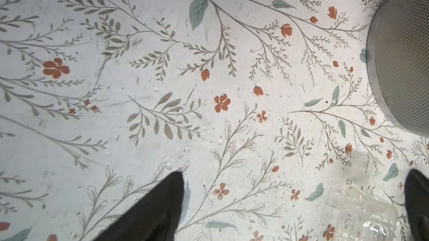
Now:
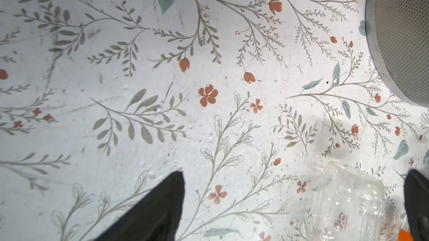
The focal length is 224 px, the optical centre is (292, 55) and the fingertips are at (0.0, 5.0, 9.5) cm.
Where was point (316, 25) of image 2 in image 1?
[321, 49]
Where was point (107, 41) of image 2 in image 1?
[146, 50]
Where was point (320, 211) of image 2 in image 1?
[310, 219]
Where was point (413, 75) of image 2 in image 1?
[410, 103]
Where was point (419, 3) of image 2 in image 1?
[420, 37]
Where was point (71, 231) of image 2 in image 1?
[100, 205]
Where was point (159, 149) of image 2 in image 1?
[177, 145]
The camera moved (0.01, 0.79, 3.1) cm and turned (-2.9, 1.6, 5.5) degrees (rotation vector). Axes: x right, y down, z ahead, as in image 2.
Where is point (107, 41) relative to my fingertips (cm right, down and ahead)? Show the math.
Match in image 1: (146, 50)
Lens distortion: small
Without the rotation = (146, 50) rotated by (2.9, -1.6, -5.5) degrees = (136, 53)
Shift in x = 136 − 107 = 29 px
Pixels from centre = 136 − 292 = -156 px
Depth = (focal length × move right − pixels from centre × move ahead) ÷ shift = (224 × 0.01 − (-156) × 3.1) ÷ 29 = (2.24 − (-483.6)) ÷ 29 = 485.84 ÷ 29 = 16.8 cm
Right of the camera = (x − centre x) × depth ÷ focal length = (107 − 292) × 16.8 ÷ 224 = -13.9 cm
Down from the camera = (y − centre y) × depth ÷ focal length = (41 − 55) × 16.8 ÷ 224 = -1.1 cm
Offset = (right, down, depth) − fingertips = (-13.9, -1.1, 16.8) − (0.0, 5.0, 9.5) = (-13.9, -6.1, 7.3) cm
Between the fingers? no
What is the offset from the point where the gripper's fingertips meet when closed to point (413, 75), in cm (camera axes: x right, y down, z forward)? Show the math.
Match in image 1: (410, 103)
Lens distortion: small, but non-square pixels can throw off triangulation
Depth ≈ 25.8 cm
Right of the camera ≈ 14.0 cm
Down from the camera ≈ 2.1 cm
Offset = (right, down, depth) − fingertips = (14.0, 2.1, 25.8) − (0.0, 5.0, 9.5) = (14.0, -2.9, 16.3) cm
Between the fingers? no
